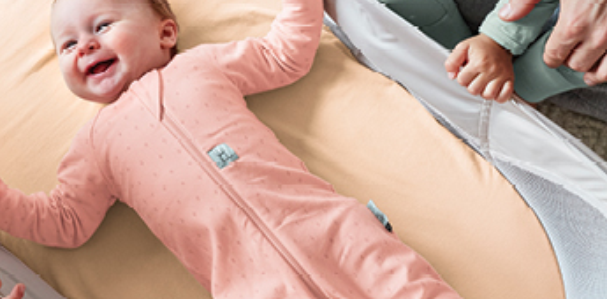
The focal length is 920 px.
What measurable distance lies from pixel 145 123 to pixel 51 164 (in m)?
0.14

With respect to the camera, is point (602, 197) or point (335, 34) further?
point (335, 34)

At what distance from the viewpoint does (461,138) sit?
3.50ft

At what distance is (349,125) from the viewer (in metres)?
1.06

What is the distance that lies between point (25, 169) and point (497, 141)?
0.53 metres

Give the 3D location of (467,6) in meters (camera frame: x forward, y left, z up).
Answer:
(1.04, -0.19, 0.16)

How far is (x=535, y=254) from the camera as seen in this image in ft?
3.34

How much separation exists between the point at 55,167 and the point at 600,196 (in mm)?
591

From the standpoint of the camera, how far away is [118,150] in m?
1.00

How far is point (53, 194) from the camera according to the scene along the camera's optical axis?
0.99m

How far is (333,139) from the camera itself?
41.8 inches

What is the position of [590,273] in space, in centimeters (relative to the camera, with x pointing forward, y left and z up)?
(97, -30, -13)

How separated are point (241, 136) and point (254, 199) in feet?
0.25

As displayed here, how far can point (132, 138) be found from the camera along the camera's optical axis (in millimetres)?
994

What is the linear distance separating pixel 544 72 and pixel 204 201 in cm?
38

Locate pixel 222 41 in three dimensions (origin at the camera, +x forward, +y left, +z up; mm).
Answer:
(1083, 96, 128)

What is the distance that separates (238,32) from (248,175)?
201 mm

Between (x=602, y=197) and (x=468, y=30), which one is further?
(x=468, y=30)

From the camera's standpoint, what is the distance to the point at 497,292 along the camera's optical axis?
100cm

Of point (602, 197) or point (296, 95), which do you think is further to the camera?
point (296, 95)

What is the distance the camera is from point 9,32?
3.52ft
